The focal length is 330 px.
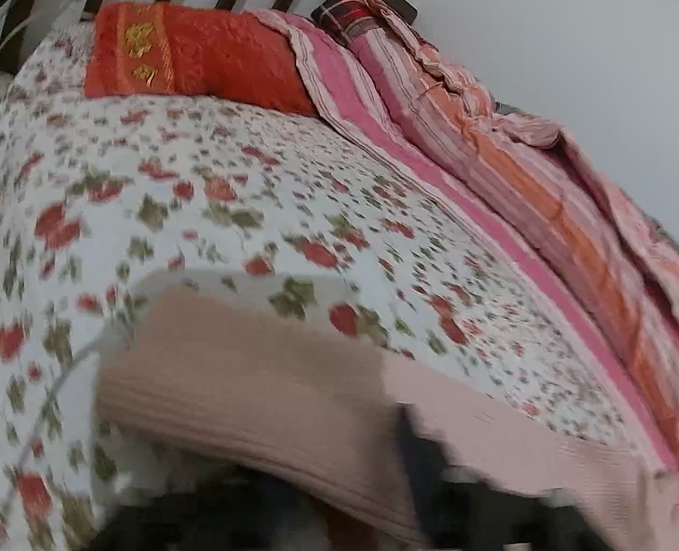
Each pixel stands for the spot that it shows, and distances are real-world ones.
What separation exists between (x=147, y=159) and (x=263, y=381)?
0.510 ft

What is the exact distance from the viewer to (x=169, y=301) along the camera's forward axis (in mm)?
100

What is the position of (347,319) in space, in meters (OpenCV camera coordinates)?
(0.003, 0.019, 0.146)

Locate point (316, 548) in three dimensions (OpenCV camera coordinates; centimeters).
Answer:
(-0.7, 7.7, 7.0)

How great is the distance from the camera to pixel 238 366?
0.302 ft

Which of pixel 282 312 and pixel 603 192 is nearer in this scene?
pixel 282 312

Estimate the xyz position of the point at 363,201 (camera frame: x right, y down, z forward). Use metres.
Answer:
(0.019, -0.060, 0.259)

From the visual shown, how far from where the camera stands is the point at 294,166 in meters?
0.244

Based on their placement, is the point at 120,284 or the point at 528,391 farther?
the point at 528,391

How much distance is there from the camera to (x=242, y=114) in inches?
11.47

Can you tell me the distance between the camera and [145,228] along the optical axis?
0.127m

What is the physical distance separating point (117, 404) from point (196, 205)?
0.361 feet

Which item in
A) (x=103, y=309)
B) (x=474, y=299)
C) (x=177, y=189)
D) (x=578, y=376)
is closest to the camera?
(x=103, y=309)

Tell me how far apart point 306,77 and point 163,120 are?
0.847ft

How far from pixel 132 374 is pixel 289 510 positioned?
0.193 feet

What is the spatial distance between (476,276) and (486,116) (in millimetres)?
324

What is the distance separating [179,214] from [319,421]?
4.53 inches

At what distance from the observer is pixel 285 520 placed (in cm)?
7.3

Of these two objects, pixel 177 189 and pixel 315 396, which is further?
pixel 177 189

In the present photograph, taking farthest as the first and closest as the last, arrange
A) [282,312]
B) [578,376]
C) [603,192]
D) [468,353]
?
[603,192] > [578,376] > [468,353] > [282,312]

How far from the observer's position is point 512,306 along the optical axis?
0.888ft

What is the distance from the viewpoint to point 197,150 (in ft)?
0.644

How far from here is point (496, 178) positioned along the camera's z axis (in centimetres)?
40.9
